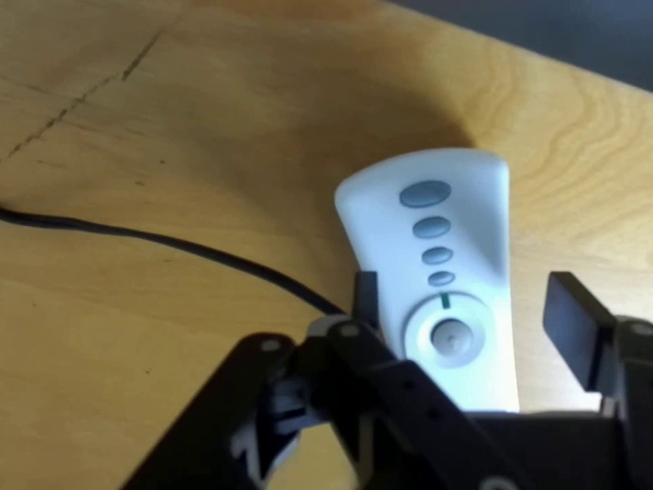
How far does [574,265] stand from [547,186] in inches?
1.45

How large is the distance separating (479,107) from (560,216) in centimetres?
5.6

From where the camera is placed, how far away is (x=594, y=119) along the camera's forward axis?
186mm

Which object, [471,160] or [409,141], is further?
[409,141]

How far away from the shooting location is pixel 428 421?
8.4 cm

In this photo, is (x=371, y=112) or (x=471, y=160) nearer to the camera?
(x=471, y=160)

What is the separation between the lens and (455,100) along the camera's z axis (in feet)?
0.61

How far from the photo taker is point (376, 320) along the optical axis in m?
0.13

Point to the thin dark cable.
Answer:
(193, 247)

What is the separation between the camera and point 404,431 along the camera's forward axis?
8.2cm

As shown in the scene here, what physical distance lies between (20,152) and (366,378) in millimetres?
172

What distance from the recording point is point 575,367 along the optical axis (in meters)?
0.14

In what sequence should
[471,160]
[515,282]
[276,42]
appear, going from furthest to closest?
1. [515,282]
2. [276,42]
3. [471,160]

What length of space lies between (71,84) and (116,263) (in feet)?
0.23

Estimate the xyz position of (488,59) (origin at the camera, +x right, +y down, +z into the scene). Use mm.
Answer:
(60, -69, 182)

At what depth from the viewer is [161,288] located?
212mm

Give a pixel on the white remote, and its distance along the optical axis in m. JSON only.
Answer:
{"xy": [451, 286], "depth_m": 0.170}

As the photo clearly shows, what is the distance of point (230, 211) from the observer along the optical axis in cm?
20.3

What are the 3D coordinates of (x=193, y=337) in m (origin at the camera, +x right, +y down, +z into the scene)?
(-0.056, 0.039, 0.218)
